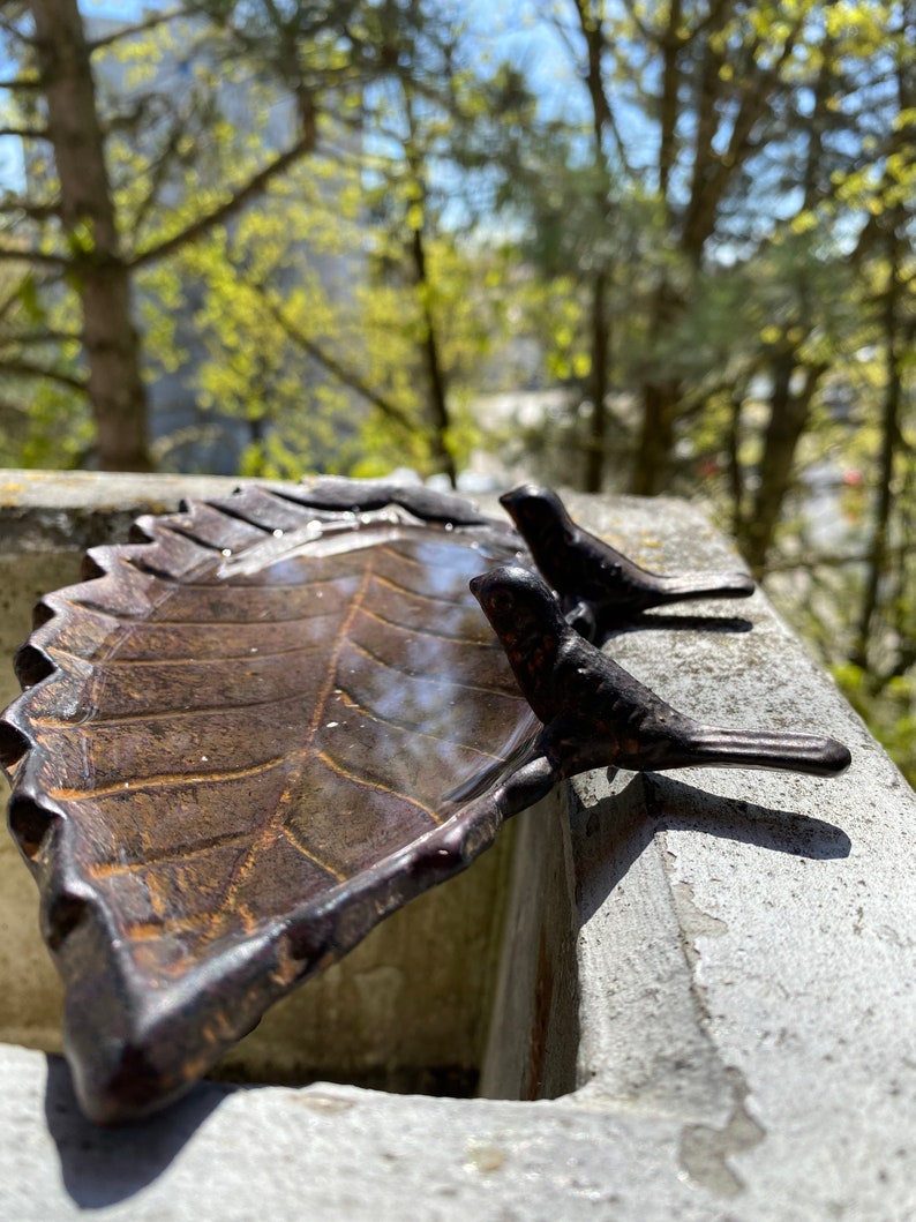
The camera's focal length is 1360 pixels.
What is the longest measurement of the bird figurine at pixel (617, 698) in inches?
Around 3.3 inches
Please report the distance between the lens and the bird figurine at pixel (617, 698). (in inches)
Around 11.1 inches
